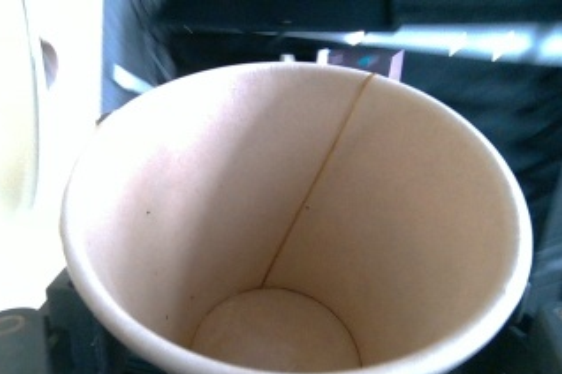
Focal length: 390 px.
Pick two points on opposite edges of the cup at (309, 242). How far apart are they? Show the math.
Actual size: about 7.4 cm
Opposite edges: (64, 242), (531, 242)
Apparent size = 531 - 64 = 467 px
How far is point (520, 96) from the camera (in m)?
1.41
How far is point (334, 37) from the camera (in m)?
1.53
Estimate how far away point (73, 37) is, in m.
0.36
